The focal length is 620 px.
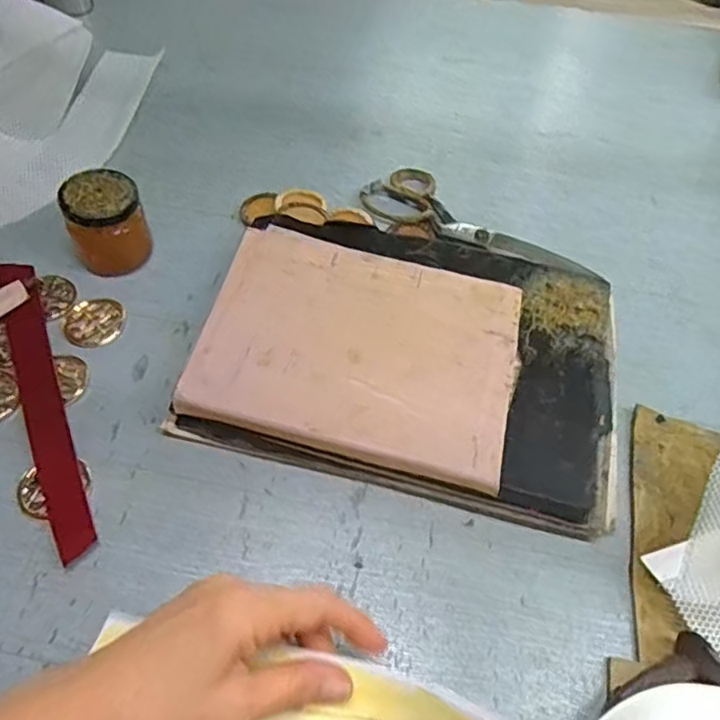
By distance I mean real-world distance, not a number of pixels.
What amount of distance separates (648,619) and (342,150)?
0.49 metres

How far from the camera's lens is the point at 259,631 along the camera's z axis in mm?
290

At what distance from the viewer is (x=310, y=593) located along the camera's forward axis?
30.7 cm

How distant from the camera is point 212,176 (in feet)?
1.94

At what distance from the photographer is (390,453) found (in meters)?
0.40

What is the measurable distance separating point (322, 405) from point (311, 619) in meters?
0.15

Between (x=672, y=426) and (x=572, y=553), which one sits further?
(x=672, y=426)

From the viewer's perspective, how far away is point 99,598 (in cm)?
38.1

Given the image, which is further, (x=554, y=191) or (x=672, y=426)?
(x=554, y=191)

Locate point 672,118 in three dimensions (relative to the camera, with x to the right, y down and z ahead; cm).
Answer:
(35.4, -27.4, 70.5)

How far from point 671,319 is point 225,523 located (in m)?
0.40

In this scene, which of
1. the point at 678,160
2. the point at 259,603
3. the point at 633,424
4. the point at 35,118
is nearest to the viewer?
the point at 259,603

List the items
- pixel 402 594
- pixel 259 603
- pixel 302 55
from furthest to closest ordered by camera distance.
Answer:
pixel 302 55 → pixel 402 594 → pixel 259 603

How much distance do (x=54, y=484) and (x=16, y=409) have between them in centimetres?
7.2

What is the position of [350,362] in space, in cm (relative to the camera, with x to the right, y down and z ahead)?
(-0.7, 0.1, 43.8)

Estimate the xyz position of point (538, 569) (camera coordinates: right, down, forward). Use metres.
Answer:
(0.116, 0.136, 0.403)

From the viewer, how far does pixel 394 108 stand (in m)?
0.68

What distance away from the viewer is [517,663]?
0.37 metres

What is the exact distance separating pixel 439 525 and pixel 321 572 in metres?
0.09

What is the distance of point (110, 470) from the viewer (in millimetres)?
424

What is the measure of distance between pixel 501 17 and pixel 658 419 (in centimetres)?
59.6

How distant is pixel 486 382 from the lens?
0.43 metres

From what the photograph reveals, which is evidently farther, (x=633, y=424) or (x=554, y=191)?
(x=554, y=191)
